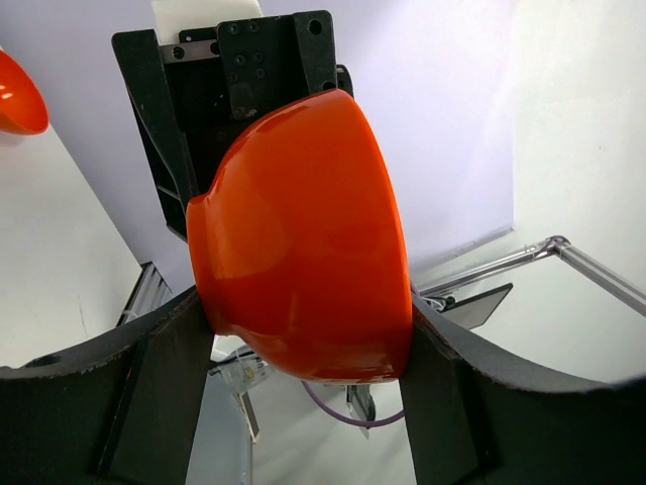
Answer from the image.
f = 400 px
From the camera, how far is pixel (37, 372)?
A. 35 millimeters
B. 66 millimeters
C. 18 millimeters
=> B
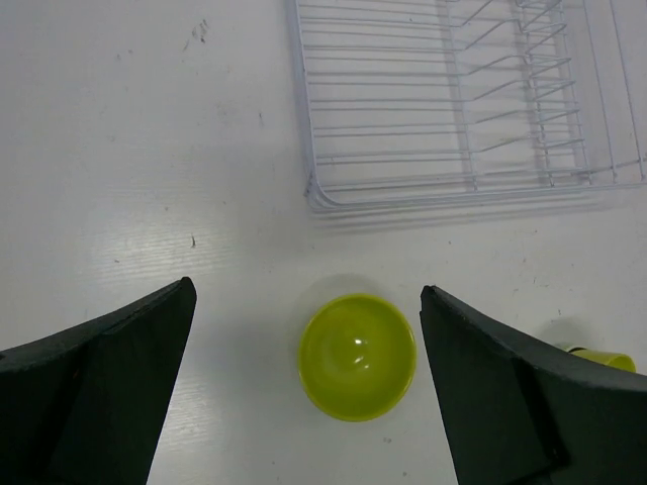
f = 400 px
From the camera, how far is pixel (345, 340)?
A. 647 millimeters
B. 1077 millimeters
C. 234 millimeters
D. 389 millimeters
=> D
